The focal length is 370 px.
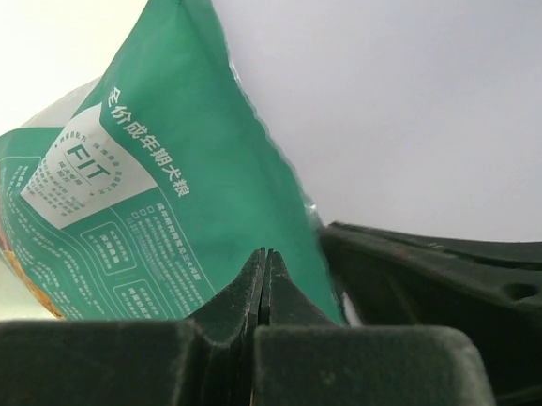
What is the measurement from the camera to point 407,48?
44.5 cm

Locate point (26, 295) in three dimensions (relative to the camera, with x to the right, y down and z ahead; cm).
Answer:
(-25.0, 9.5, 37.7)

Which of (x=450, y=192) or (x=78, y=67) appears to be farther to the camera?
(x=450, y=192)

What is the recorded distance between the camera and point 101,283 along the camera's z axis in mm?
226

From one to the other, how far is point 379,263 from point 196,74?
0.346 ft

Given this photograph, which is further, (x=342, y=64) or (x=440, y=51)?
(x=342, y=64)

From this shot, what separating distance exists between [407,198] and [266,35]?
0.32 metres

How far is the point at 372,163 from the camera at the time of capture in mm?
540

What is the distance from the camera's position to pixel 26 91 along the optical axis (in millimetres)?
396

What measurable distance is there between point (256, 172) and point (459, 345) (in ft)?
0.47

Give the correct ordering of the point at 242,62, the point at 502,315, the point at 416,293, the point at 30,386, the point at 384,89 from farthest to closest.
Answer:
the point at 242,62 > the point at 384,89 > the point at 416,293 > the point at 502,315 > the point at 30,386

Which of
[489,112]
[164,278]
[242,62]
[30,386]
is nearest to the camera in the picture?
[30,386]

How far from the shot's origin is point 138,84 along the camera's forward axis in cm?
15.6

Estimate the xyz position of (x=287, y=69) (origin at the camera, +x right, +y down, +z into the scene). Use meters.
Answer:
(0.025, -0.197, 0.549)

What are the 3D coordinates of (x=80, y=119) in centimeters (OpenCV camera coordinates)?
(-8.9, -3.9, 17.3)

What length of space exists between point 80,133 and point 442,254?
0.16m

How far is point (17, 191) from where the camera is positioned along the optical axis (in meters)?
0.20

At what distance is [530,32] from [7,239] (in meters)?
0.50

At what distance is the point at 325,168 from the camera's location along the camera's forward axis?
59.0 cm

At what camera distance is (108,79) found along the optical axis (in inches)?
6.57

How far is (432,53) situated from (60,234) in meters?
0.43

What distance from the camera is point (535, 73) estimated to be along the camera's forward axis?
388mm

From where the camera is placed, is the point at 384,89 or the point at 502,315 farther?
the point at 384,89
